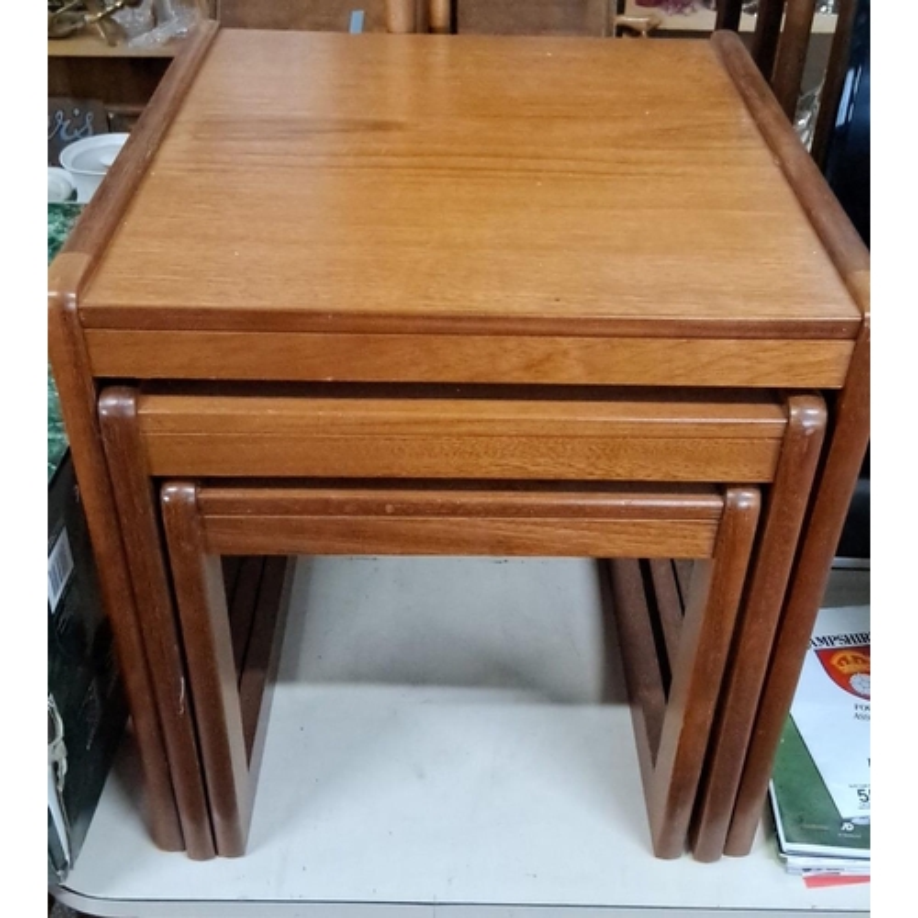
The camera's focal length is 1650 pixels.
Query: Between the point at [120, 346] and the point at [384, 768], how much farther out is the latter?
Result: About 33 centimeters.
Query: Guess how far the nesting table set located at [461, 375] is from the lens.
Result: About 94 centimeters.
Query: What depth does the camera see the point at [254, 450] at?
Result: About 96 centimeters.
Query: How far does the camera sit from the point at [738, 551]?
Result: About 100 centimeters.
